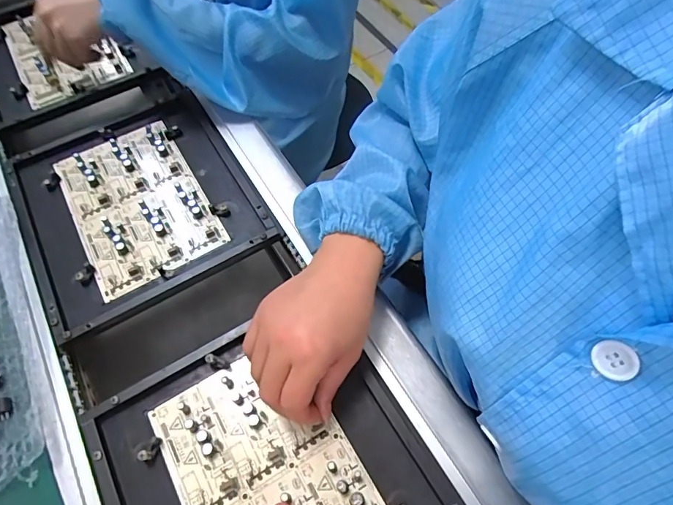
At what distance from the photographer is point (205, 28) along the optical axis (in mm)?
513

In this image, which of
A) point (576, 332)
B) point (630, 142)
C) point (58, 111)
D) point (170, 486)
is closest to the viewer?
point (630, 142)

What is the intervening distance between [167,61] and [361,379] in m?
0.410

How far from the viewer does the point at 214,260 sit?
17.40 inches

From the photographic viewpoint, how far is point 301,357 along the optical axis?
1.032 ft

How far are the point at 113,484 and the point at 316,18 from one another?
513 millimetres

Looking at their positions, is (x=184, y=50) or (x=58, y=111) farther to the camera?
(x=58, y=111)

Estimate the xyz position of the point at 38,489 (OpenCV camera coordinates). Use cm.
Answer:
(-23.5, 18.7, 34.6)

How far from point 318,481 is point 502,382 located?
182 millimetres

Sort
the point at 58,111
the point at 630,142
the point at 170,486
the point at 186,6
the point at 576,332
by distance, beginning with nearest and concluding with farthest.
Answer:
the point at 630,142 < the point at 576,332 < the point at 170,486 < the point at 186,6 < the point at 58,111

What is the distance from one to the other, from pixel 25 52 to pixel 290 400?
0.661m

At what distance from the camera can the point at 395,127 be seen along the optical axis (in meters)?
0.421

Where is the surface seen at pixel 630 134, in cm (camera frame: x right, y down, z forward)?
(12.8, -5.1, 19.0)

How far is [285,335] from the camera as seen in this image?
1.049ft

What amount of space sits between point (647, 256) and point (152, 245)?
428mm

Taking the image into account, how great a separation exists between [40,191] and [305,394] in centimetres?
40.0

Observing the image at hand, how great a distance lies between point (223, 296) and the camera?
547 mm

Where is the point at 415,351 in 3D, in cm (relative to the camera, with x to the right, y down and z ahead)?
(7.0, 8.9, 39.1)

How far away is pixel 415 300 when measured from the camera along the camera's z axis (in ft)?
1.492

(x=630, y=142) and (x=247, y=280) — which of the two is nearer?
(x=630, y=142)

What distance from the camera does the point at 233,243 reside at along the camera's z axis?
18.02 inches

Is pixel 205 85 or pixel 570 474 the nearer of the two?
pixel 570 474

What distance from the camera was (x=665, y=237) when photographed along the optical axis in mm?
182
